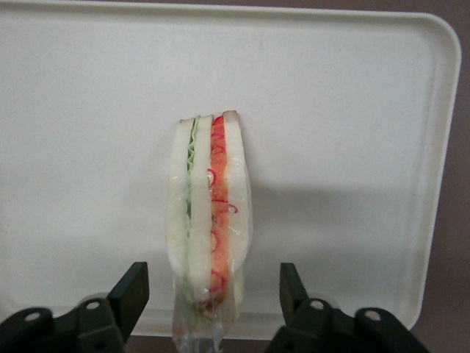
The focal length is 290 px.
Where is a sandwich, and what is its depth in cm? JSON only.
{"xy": [205, 229], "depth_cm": 16.5}
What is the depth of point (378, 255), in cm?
24.5
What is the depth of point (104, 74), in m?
0.22
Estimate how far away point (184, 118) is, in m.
0.23
